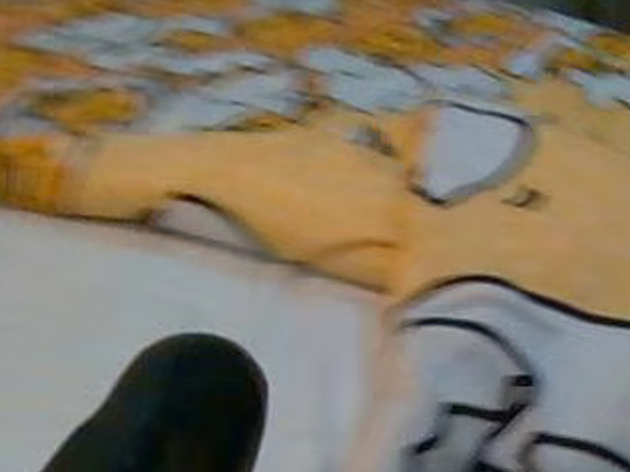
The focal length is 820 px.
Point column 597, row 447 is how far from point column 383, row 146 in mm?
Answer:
That's roughly 342 millimetres.
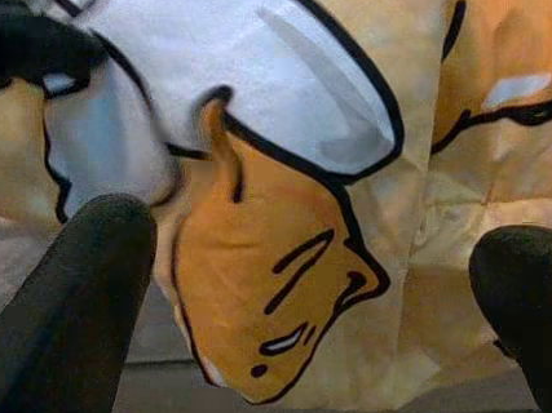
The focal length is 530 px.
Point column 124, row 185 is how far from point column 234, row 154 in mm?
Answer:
That's roughly 72 millimetres.
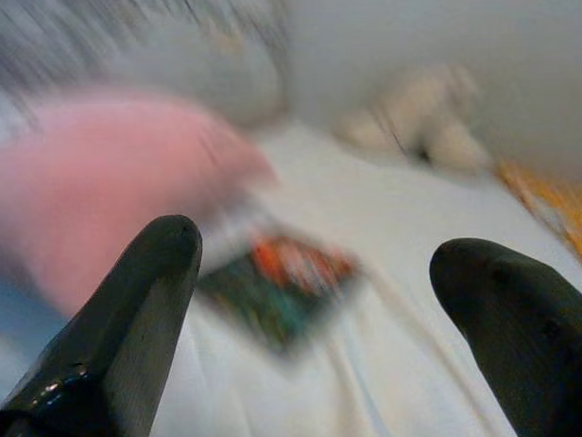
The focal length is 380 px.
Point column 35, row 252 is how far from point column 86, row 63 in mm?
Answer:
That's roughly 317 millimetres.
